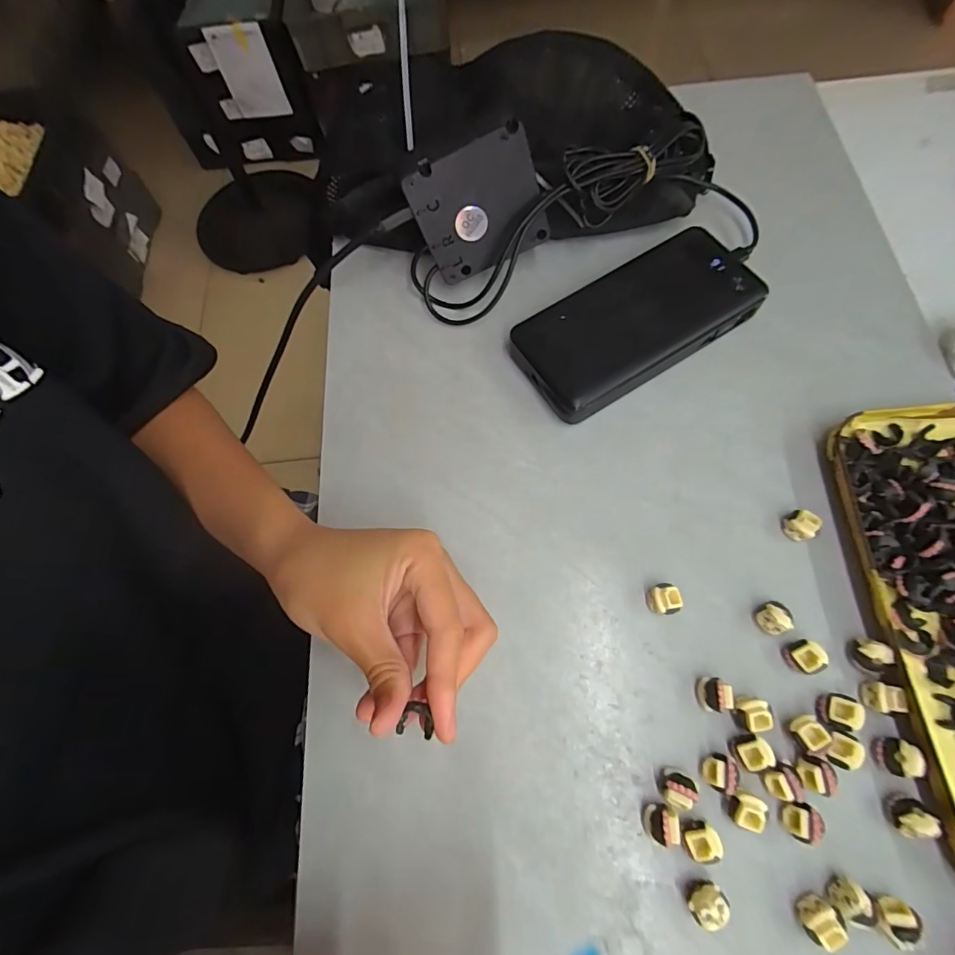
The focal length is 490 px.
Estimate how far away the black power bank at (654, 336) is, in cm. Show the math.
Opposite edges: (528, 377), (737, 251)
Physical span ≈ 16.0 cm
Span in pixels = √((737 − 528)² + (377 − 251)²) = 244 px
Depth = focal length × physical span ÷ span in pixels = 490 × 16.0 ÷ 244 = 32.1 cm
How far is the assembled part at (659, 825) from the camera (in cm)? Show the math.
Opposite edges: (661, 803), (661, 845)
Physical span ≈ 2.0 cm
Span in pixels = 845 − 803 = 42 px
Depth = focal length × physical span ÷ span in pixels = 490 × 2.0 ÷ 42 = 23.3 cm
